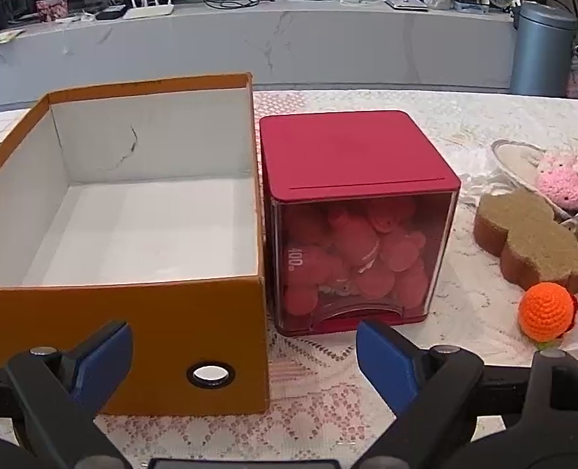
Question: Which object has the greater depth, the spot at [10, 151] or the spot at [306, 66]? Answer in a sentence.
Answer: The spot at [306, 66] is further.

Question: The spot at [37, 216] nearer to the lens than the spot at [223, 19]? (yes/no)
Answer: yes

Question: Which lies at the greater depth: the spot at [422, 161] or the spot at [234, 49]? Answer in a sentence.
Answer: The spot at [234, 49] is deeper.

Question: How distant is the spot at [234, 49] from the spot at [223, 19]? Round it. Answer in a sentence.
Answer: The distance is about 0.13 metres.

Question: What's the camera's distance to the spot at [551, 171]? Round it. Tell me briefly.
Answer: Somewhere near 0.45 metres.

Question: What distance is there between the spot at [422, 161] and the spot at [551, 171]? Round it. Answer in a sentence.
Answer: My estimate is 0.23 metres.

